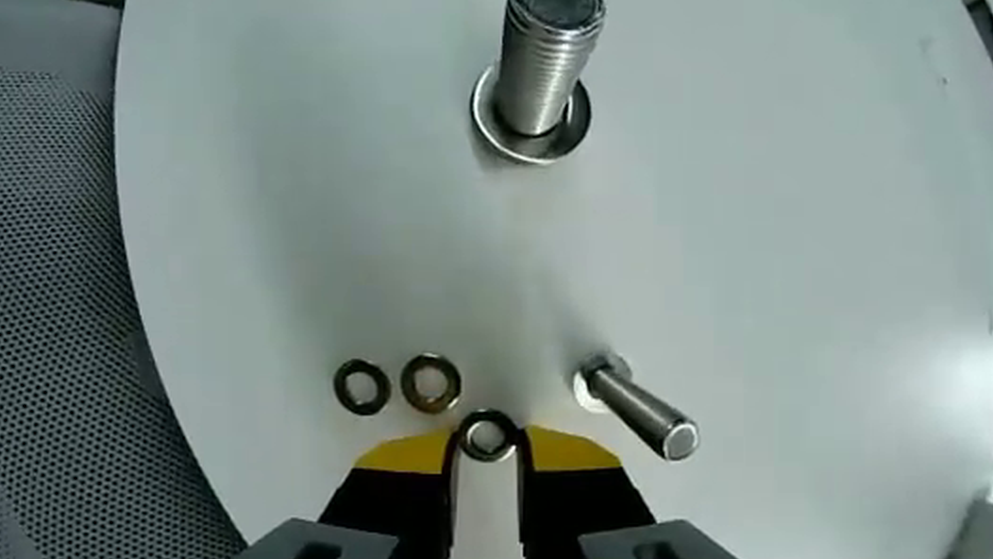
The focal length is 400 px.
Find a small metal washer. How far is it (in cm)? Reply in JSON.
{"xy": [427, 405], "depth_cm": 12.3}
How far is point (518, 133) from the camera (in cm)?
11.3
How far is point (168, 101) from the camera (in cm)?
13.4
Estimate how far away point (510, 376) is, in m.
0.12
